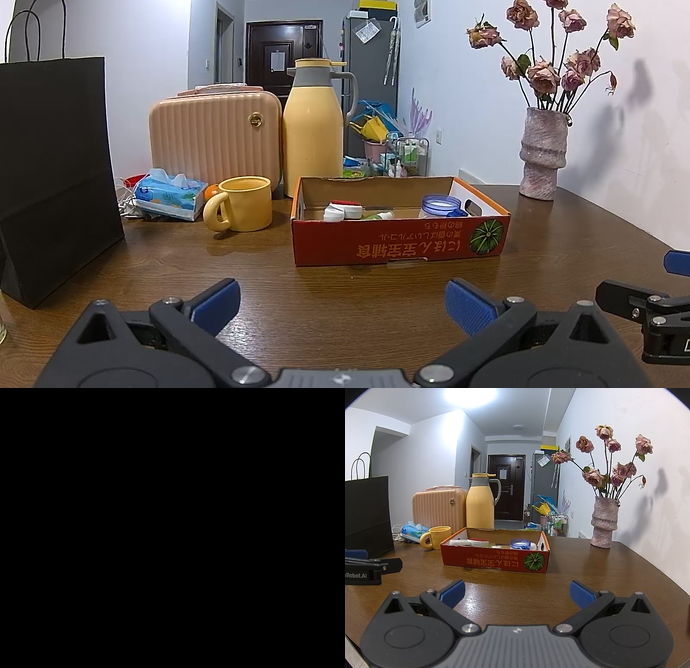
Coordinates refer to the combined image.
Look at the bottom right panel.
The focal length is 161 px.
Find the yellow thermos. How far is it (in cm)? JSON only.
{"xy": [480, 502], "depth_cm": 70.5}
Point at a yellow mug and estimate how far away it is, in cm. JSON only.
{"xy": [436, 538], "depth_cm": 57.6}
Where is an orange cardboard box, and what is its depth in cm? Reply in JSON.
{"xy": [495, 560], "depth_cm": 45.4}
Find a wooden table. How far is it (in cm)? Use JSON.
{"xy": [517, 582], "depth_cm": 41.2}
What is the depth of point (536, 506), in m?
3.081
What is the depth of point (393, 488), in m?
2.726
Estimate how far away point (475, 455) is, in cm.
383.1
